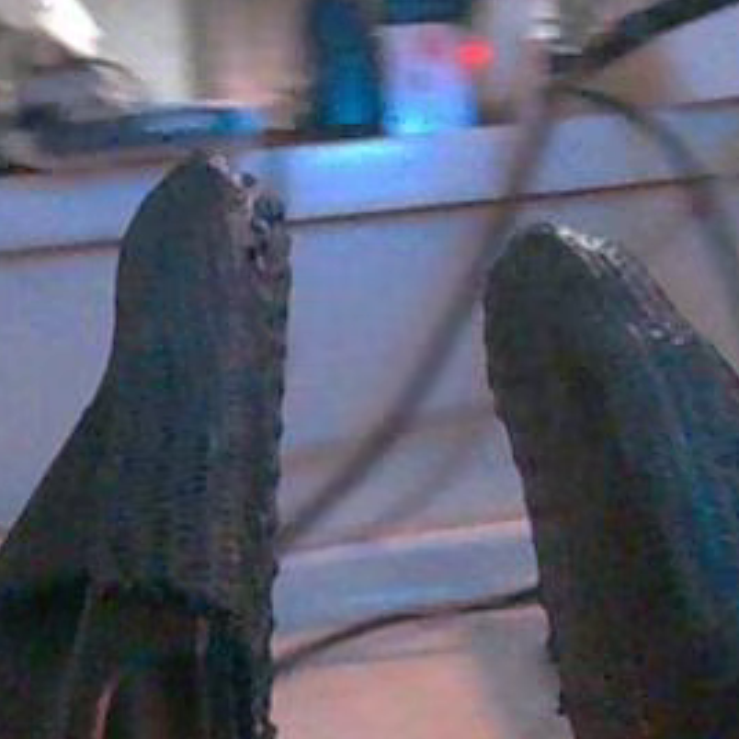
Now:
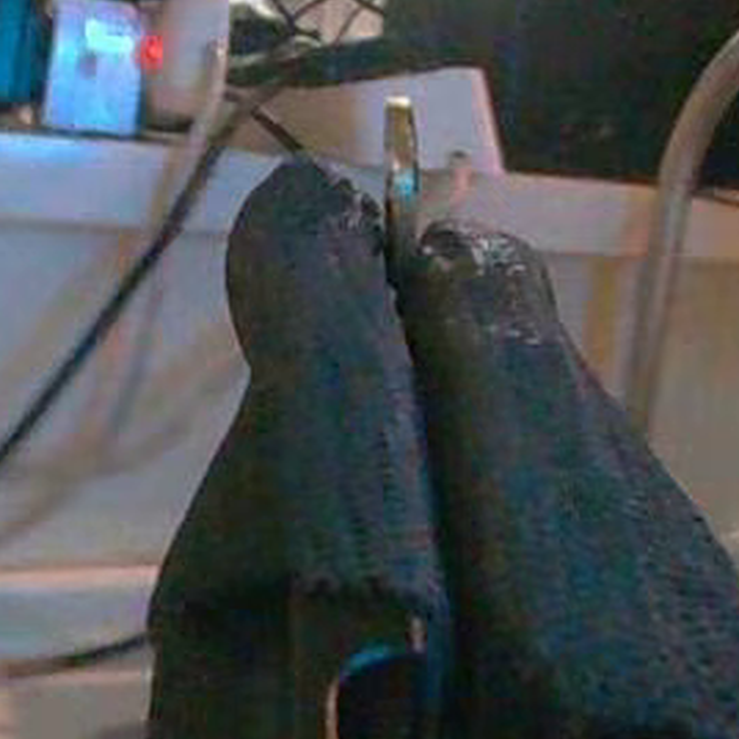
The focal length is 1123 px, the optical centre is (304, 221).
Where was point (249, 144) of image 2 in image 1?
[572, 112]
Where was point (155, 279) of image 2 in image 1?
hidden
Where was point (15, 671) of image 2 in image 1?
[460, 613]
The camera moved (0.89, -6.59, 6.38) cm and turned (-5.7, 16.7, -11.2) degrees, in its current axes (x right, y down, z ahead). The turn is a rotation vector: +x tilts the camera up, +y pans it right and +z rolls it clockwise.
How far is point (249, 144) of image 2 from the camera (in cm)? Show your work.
Match in image 1: (572, 112)
Lens distortion: small
Without the rotation = (572, 112) rotated by (5.7, -16.7, 11.2) degrees = (269, 24)
Disparity in y = 24 - 144 = -120 px
Pixels from centre = 24 - 221 = -197 px
Depth = (focal length * move down - pixels from centre * move ahead) / disparity = (1123 * (-6.59) - (-197) * 6.38) / (-120) = (-7400.57 - (-1256.86)) / (-120) = -6143.71 / (-120) = 51.2 cm
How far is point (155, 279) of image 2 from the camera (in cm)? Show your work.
Match in image 1: hidden, so can't triangulate
Estimated depth ≈ 49.7 cm
